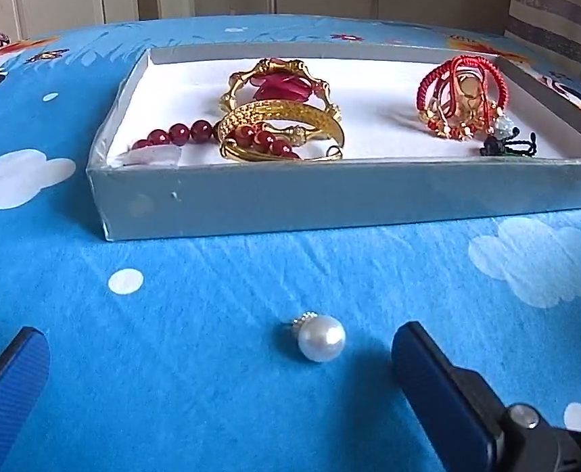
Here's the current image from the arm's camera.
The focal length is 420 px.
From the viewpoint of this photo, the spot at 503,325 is 13.2 centimeters away.
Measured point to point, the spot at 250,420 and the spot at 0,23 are 108.8 centimeters apart.
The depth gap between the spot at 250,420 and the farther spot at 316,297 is 3.5 centimeters.
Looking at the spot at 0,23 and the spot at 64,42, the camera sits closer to the spot at 64,42.
